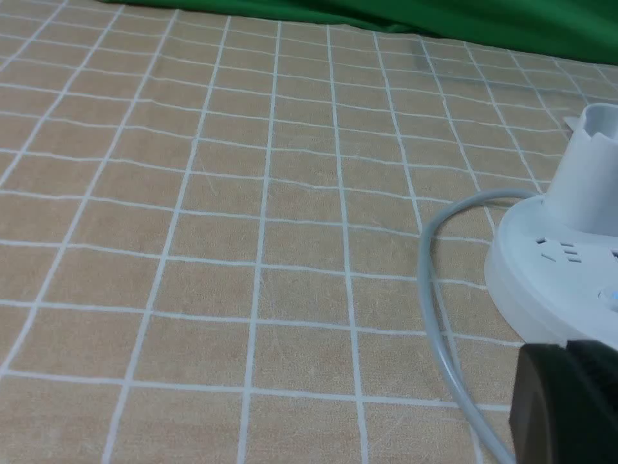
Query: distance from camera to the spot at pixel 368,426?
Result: 25.1 centimeters
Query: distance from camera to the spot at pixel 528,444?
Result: 10.6 centimeters
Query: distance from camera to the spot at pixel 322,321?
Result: 29.6 centimeters
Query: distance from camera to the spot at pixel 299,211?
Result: 36.6 centimeters
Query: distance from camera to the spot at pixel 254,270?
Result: 32.0 centimeters
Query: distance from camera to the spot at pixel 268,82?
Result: 50.1 centimeters
